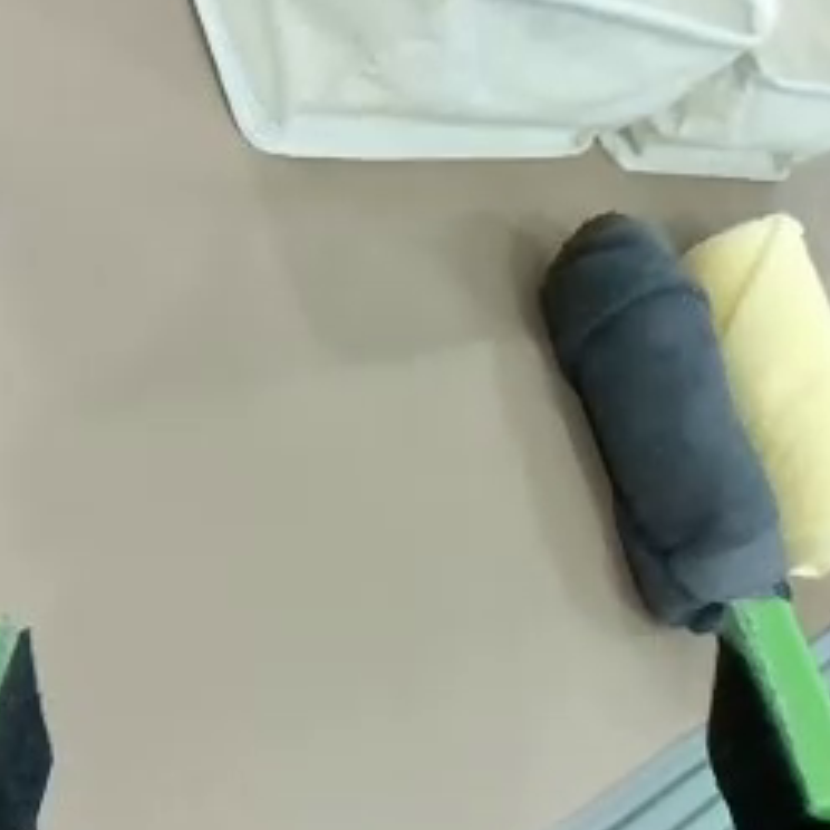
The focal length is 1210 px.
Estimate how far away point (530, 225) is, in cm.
63.9
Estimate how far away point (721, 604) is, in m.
0.561
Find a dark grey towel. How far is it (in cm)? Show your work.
Location: (624, 312)
Endpoints: (597, 444), (727, 399)
Apparent size = √((727 − 597)² + (444 − 399)²) = 138 px
Physical size ≈ 6.8 cm
Depth = focal length × physical size ÷ apparent size = 1210 × 6.8 ÷ 138 = 59.6 cm
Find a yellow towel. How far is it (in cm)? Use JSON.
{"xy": [788, 356], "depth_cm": 69.2}
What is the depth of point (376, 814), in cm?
42.3
